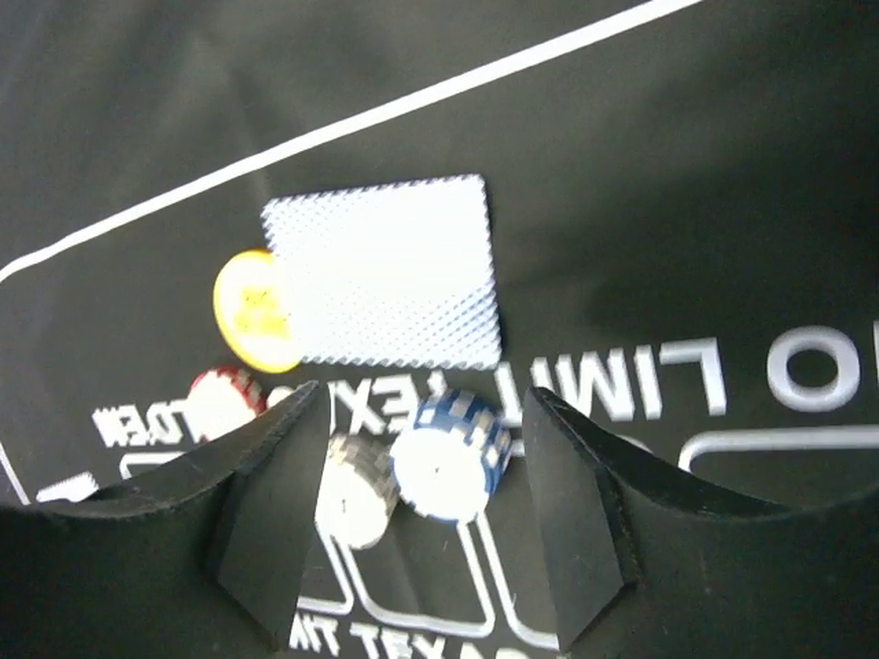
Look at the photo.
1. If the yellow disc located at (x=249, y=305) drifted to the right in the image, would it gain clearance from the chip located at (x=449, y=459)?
no
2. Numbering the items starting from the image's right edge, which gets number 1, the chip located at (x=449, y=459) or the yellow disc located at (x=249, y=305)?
the chip
